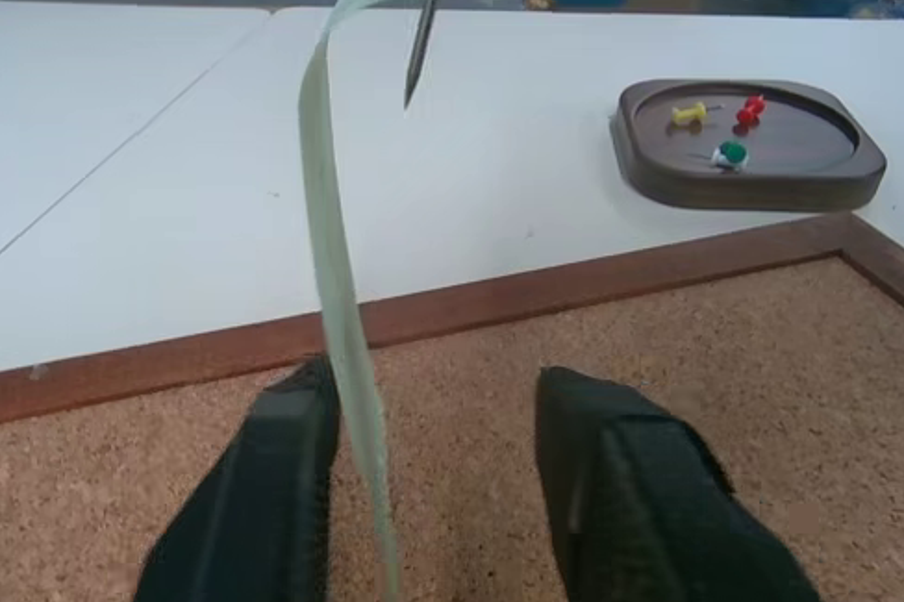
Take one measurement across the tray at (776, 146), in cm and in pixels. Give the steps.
Actual size ≈ 9.4 cm
Edges: (614, 146), (875, 146)
Size in pixels = 875 - 614 = 261 px
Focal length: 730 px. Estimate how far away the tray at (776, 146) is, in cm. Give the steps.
Distance = focal length * actual size / size in pixels = 730 * 9.4 / 261 = 26.3 cm
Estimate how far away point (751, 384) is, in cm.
18.2
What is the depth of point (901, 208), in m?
0.26
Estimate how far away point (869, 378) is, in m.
0.18
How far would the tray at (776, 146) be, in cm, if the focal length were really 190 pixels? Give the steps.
Distance = focal length * actual size / size in pixels = 190 * 9.4 / 261 = 6.8 cm
